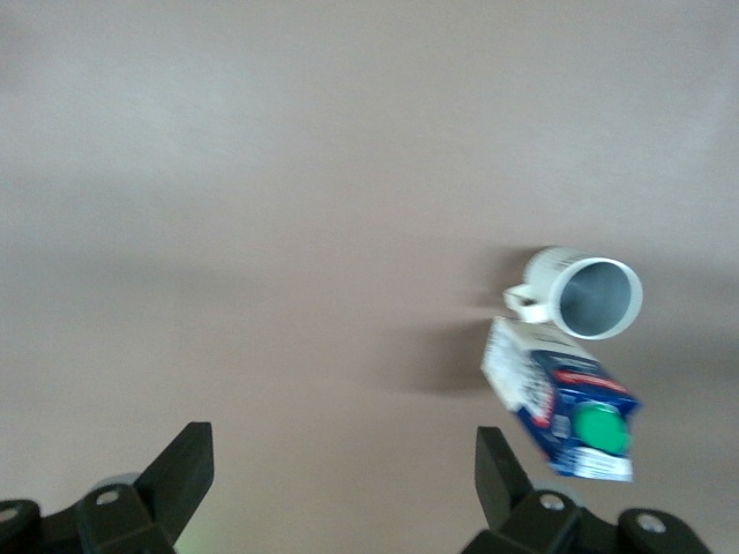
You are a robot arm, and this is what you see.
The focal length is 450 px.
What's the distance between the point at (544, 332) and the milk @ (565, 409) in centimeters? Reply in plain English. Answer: A straight line from the point at (544, 332) to the milk @ (565, 409) would be 13.9 centimeters long.
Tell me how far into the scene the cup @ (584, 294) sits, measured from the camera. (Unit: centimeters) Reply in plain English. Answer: In camera coordinates, the cup @ (584, 294) has a depth of 51.9 centimeters.
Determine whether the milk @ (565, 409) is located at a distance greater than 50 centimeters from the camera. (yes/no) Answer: no
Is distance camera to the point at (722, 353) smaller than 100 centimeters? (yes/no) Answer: yes
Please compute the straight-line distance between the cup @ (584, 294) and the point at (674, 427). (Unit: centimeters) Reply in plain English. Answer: Measured point to point, the cup @ (584, 294) and the point at (674, 427) are 22.8 centimeters apart.
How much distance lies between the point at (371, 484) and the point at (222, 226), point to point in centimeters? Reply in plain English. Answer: In the real scene, the point at (371, 484) and the point at (222, 226) are separated by 38.4 centimeters, point to point.
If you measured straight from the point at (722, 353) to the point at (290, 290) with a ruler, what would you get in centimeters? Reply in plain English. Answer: The distance from the point at (722, 353) to the point at (290, 290) is 53.4 centimeters.
